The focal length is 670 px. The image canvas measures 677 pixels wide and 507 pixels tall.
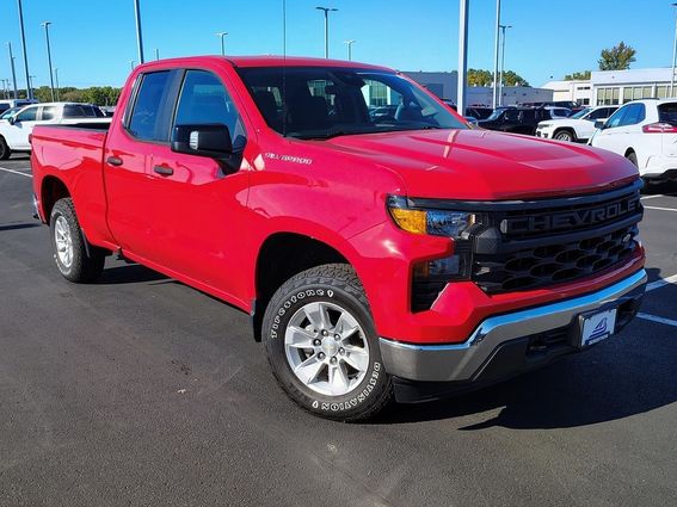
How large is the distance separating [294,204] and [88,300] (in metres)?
3.05

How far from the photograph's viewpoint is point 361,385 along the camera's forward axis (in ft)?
11.0

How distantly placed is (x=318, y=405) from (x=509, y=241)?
134 centimetres

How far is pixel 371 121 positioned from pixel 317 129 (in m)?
0.52

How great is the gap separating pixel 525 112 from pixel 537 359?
2652 cm

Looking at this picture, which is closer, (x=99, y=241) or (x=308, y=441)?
(x=308, y=441)

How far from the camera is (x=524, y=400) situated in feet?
12.4

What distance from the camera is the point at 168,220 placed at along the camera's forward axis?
14.6 ft

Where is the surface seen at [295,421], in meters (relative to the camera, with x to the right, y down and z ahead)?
(-0.23, 0.89, 3.54)

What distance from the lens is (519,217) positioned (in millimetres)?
2948

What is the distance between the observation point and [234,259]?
12.9 ft

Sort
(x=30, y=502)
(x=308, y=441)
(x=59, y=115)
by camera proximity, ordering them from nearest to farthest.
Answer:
(x=30, y=502) < (x=308, y=441) < (x=59, y=115)

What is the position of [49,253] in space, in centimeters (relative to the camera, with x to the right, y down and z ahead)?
(-328, 0, 759)

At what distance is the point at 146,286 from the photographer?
6114 mm

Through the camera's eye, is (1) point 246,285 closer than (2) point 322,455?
No

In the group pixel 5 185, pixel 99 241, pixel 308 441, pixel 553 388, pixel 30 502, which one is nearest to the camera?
pixel 30 502

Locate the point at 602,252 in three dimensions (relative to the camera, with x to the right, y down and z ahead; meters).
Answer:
(1.35, -0.01, 3.40)

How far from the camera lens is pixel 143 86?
5043mm

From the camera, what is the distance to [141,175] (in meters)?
4.64

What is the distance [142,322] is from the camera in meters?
5.12

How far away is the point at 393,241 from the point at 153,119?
259 cm

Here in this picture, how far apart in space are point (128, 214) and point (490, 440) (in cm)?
305

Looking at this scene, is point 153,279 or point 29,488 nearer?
point 29,488
